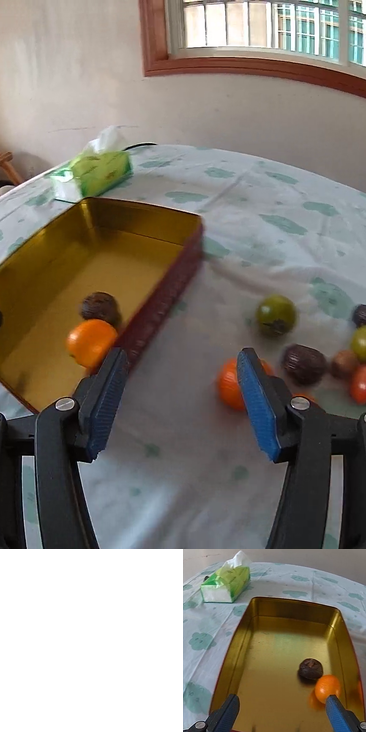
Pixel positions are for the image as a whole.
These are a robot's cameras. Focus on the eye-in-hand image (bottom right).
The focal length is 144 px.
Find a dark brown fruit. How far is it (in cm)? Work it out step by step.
Position in the image: (310, 668)
Edges: (298, 667), (323, 671)
Size in pixels = sqrt((323 - 298)^2 + (671 - 667)^2) = 25 px
Real size ≈ 3.6 cm
Distance = focal length * real size / size in pixels = 144 * 3.6 / 25 = 20.7 cm
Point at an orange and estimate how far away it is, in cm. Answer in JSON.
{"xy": [327, 687], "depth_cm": 17.7}
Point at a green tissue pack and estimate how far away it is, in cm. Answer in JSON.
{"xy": [226, 584], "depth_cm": 28.9}
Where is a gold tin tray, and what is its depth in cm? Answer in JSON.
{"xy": [258, 609], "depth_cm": 27.6}
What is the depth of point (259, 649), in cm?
24.3
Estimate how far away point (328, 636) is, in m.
0.276
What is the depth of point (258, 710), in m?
0.182
